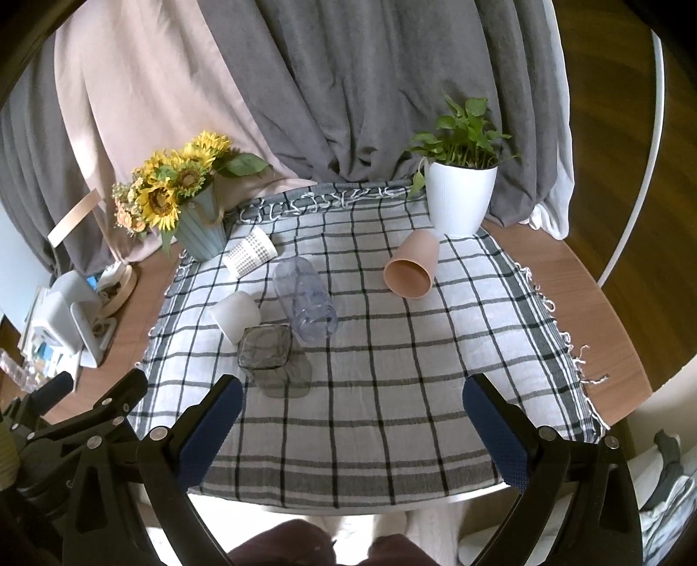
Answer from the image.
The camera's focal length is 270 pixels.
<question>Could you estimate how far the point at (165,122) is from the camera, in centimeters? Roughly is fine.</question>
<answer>approx. 41 centimeters</answer>
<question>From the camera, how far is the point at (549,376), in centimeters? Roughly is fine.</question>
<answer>approx. 28 centimeters</answer>
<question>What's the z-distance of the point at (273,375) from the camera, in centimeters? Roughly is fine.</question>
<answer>approx. 28 centimeters</answer>
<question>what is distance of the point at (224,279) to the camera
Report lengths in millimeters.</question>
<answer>approx. 501 millimeters</answer>
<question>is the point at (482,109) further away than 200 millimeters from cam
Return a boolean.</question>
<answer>true</answer>
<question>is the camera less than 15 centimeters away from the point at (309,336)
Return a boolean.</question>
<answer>false</answer>
